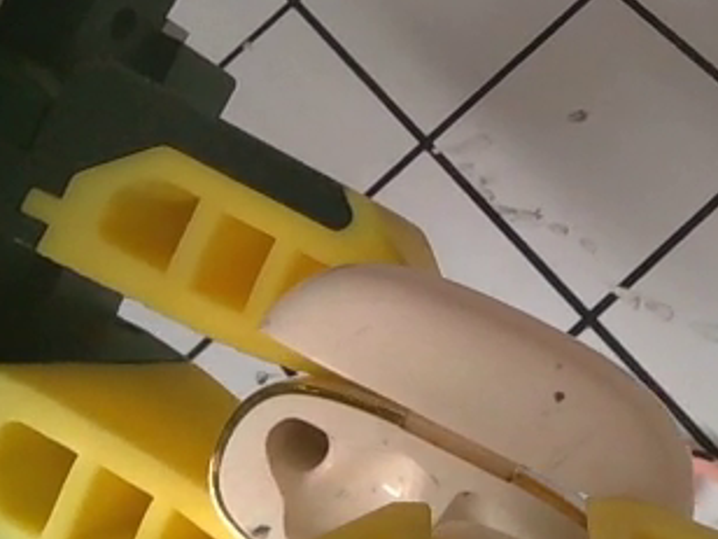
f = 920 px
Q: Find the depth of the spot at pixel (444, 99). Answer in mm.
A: ~377 mm.
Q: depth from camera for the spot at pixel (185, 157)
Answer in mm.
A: ~119 mm.
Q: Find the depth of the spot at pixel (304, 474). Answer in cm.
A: ~11.7 cm.
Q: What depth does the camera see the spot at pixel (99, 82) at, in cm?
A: ~11.9 cm.
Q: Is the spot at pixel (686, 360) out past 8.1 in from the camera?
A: Yes.
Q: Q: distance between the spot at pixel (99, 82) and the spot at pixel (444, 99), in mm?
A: ~271 mm.
